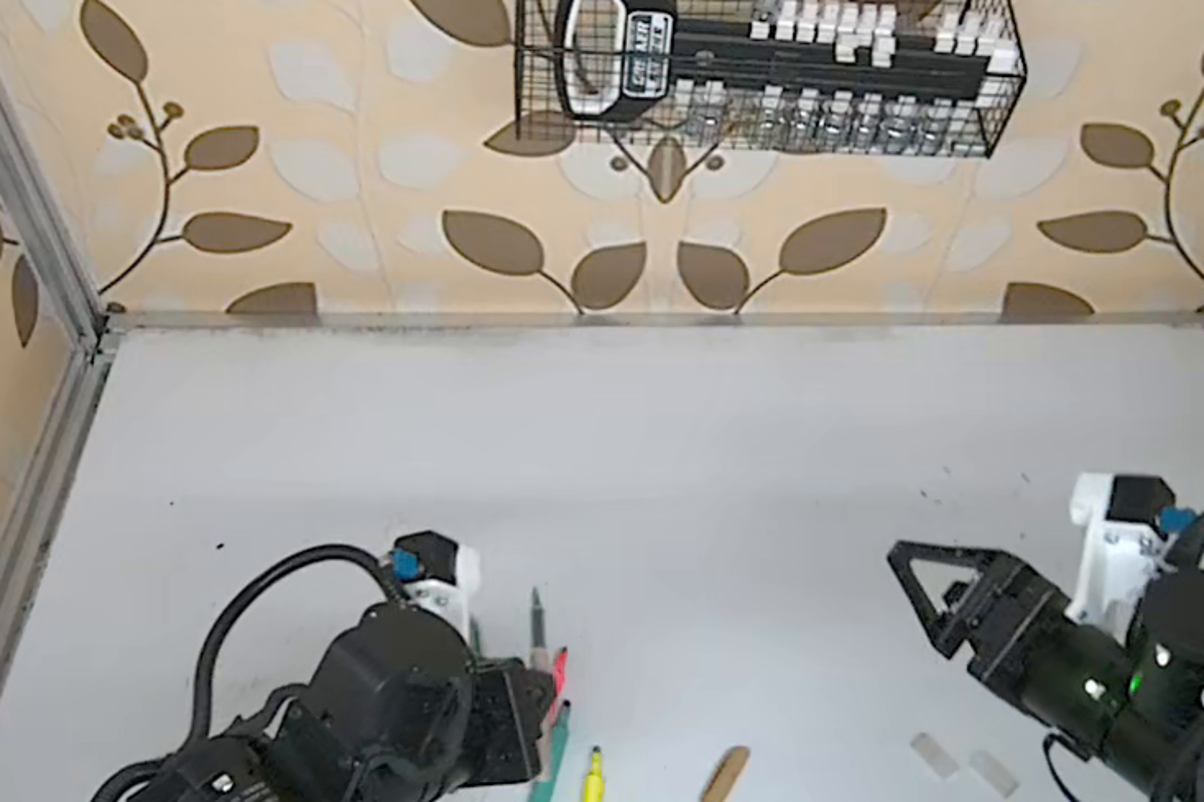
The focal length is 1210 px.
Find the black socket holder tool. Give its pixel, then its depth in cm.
(624, 51), 85.3 cm
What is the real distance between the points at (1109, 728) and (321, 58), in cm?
80.2
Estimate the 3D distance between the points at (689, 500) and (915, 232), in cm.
35.6
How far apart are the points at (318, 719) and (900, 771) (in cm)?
52.1
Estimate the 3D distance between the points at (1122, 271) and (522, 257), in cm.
59.9
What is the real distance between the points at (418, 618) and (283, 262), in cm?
70.2
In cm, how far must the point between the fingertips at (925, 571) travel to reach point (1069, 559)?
10.1
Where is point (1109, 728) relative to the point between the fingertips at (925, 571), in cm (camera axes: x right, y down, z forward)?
5.5, 6.5, -13.3
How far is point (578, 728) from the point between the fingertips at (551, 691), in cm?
19.2
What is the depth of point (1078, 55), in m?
1.032
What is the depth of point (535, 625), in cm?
78.7
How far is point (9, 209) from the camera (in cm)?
113.2
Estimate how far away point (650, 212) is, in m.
1.161
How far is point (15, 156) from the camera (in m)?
1.096
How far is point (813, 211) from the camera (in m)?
1.181
